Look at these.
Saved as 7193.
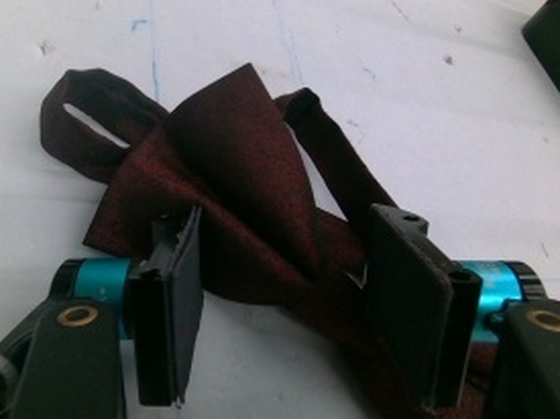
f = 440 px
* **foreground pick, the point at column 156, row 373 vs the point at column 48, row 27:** point at column 156, row 373
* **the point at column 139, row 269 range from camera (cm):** 7.0
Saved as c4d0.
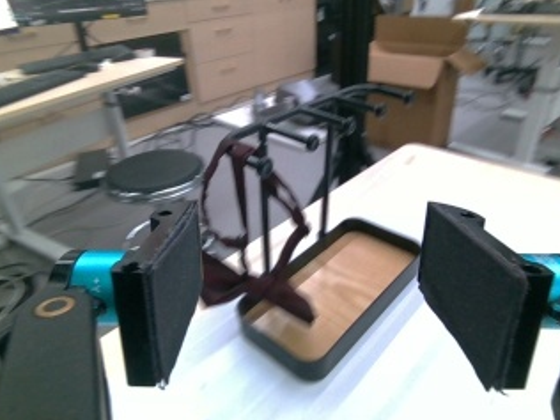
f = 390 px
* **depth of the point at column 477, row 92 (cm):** 300.6
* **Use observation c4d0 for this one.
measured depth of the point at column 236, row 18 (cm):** 281.3
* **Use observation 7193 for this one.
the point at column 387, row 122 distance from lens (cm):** 17.7
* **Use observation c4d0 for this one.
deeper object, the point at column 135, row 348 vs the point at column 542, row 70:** point at column 542, row 70
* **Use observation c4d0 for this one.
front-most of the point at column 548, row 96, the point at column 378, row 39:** point at column 548, row 96
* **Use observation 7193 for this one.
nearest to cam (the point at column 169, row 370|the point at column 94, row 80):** point at column 169, row 370
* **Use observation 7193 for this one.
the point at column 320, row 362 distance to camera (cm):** 11.2
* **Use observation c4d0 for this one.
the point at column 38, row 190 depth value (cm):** 199.8
